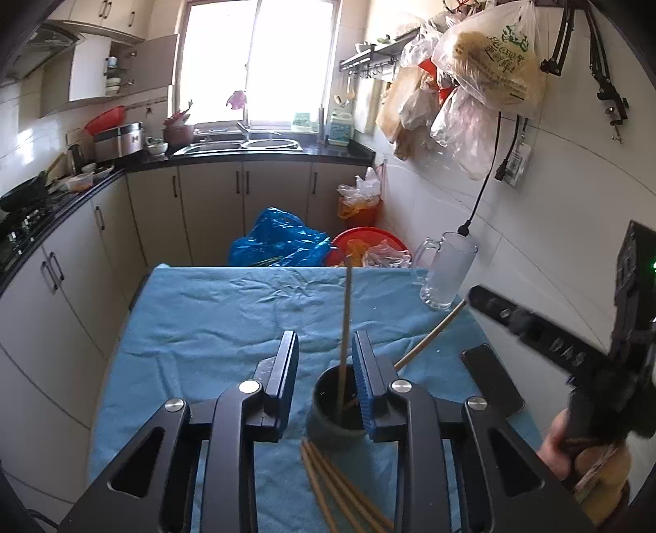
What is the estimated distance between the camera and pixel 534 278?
44.0 centimetres

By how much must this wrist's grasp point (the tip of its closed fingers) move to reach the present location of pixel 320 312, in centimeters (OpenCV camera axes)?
(-1.1, 3.7, 32.9)

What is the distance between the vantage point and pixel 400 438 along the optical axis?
6.8 centimetres

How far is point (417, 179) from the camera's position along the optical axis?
36.00 inches

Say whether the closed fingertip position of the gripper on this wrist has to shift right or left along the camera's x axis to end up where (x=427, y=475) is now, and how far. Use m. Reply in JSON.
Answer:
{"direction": "right", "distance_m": 0.026}

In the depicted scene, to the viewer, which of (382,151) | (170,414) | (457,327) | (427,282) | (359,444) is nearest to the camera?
(170,414)

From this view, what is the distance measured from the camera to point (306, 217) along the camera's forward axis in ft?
4.742

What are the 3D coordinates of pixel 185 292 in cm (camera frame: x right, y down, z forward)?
(-27.6, 3.9, 44.2)

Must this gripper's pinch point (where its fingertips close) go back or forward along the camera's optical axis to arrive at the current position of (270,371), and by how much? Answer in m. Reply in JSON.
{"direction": "back", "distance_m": 0.038}

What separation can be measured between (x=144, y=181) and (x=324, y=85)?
1.375 meters

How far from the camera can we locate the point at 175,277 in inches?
18.50

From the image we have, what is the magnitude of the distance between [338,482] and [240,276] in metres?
0.421

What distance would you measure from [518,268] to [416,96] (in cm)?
66.2

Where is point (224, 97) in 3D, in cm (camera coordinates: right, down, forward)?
(-74.3, -127.9, 140.0)

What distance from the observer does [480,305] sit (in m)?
0.156

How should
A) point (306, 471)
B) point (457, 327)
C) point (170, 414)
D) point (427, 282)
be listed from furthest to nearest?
1. point (427, 282)
2. point (457, 327)
3. point (306, 471)
4. point (170, 414)

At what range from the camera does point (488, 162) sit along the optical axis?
1.710 ft

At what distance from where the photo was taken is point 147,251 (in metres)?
1.358

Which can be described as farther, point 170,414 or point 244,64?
point 244,64

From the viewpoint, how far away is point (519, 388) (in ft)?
1.470

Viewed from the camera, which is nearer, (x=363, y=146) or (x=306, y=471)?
(x=306, y=471)

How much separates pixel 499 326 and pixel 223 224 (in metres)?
1.403

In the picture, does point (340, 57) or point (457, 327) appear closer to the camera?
point (457, 327)

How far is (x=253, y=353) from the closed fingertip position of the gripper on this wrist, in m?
0.277

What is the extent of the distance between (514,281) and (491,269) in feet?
0.286

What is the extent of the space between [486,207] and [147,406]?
855 millimetres

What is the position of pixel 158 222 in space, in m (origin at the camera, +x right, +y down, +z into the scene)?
(-1.011, -0.307, 1.258)
